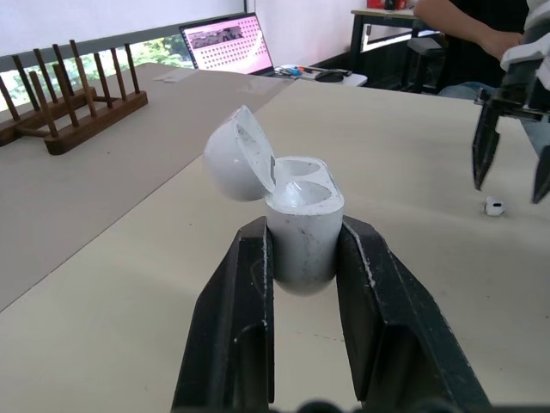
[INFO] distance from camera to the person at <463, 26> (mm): 849
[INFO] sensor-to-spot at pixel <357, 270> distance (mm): 72
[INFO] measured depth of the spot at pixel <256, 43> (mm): 1163
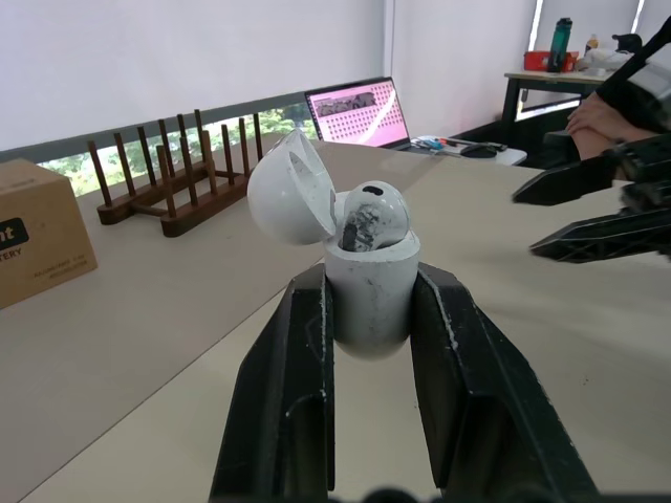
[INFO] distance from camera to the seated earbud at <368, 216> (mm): 84
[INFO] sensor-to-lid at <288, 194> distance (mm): 79
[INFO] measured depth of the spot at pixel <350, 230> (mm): 84
